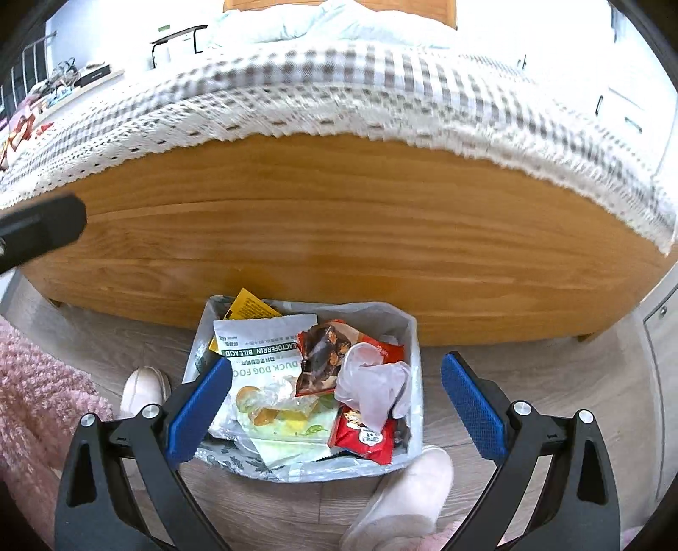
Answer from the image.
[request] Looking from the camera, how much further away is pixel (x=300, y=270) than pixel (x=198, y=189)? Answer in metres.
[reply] 0.079 m.
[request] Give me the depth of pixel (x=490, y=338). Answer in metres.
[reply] 0.387 m.
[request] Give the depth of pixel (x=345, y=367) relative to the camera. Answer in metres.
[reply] 0.241 m.
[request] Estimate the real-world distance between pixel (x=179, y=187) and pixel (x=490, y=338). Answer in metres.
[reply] 0.481 m.
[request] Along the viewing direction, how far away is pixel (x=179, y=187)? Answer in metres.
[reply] 0.178 m.
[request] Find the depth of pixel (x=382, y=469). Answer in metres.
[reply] 0.208 m.
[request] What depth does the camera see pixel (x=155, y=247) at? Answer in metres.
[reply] 0.239 m.
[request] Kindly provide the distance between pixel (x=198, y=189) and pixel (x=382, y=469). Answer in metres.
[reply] 0.306 m.
